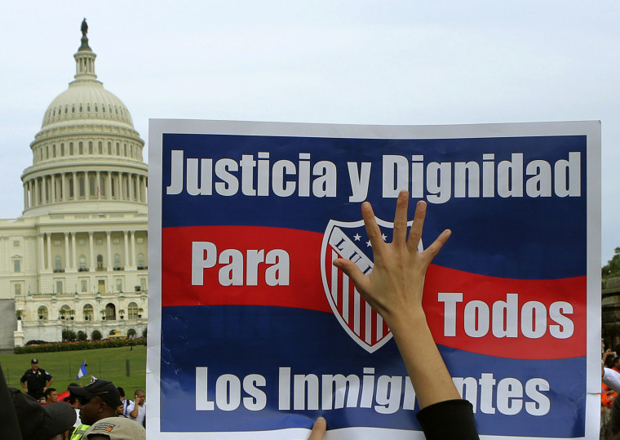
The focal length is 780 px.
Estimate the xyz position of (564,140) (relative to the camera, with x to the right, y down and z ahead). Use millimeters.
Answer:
(622, -195, 1895)

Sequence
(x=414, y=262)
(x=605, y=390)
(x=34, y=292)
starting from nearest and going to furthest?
1. (x=414, y=262)
2. (x=605, y=390)
3. (x=34, y=292)

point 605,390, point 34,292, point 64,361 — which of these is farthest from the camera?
point 34,292

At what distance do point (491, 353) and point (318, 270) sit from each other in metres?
0.46

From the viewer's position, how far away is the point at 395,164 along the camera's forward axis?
6.25ft

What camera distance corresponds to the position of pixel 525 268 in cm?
189

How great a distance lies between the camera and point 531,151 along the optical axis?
190 centimetres

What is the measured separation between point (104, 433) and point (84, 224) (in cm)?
7617

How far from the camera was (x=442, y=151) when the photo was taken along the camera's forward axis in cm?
191

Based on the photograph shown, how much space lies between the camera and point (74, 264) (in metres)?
75.8

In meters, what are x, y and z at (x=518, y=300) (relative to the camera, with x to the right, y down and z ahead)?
(0.50, 0.19, 1.88)

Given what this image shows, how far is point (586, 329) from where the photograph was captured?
6.09 feet

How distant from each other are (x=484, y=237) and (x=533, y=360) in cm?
32

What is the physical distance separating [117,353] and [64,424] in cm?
3414

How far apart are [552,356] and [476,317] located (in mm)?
201

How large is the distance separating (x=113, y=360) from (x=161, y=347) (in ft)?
102

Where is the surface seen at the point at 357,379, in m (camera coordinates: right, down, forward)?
(0.11, 0.38, 1.86)

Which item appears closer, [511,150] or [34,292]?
[511,150]

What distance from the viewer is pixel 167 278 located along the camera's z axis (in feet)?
6.20

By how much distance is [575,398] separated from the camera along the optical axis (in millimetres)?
1833

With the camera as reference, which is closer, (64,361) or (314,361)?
(314,361)

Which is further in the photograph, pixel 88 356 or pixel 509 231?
pixel 88 356

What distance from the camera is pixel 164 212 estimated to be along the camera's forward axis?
6.19 ft
